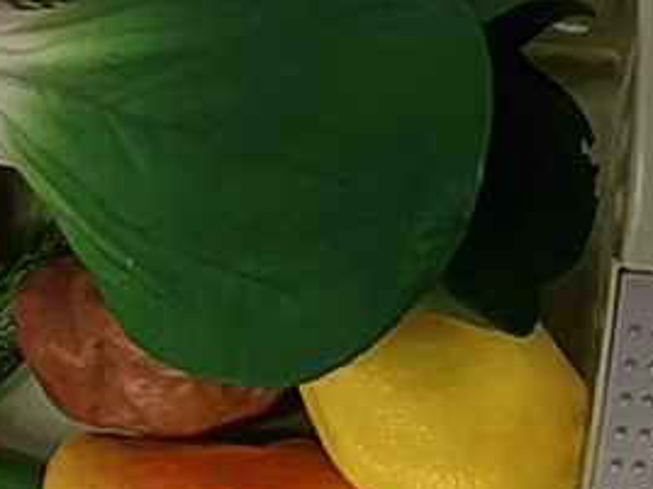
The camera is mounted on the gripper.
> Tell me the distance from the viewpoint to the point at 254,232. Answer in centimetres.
The distance from the camera to the point at 254,232 is 14.0 centimetres.
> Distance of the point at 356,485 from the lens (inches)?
Looking through the camera, the point at 356,485 is about 7.8 inches away.
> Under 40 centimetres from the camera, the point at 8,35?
yes
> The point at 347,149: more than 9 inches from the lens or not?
no
